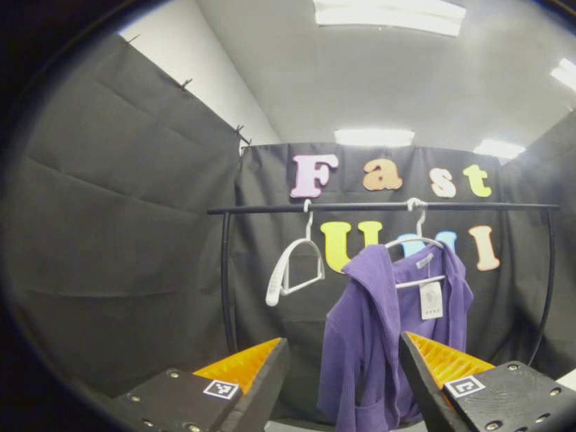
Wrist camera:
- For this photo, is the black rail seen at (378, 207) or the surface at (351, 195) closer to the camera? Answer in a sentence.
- In this photo, of the black rail seen at (378, 207) and the surface at (351, 195), the one closer to the camera is the black rail seen at (378, 207).
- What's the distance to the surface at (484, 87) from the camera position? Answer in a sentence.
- The z-distance from the camera to the surface at (484, 87) is 135 cm.
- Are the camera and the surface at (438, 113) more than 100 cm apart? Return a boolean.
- True
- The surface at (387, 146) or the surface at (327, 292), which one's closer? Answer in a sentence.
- Of the surface at (327, 292) and the surface at (387, 146), the one in front from the camera's view is the surface at (327, 292).
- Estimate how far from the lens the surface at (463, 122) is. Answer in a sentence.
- The distance from the camera to the surface at (463, 122) is 208 cm.
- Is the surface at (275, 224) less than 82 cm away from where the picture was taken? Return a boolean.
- False
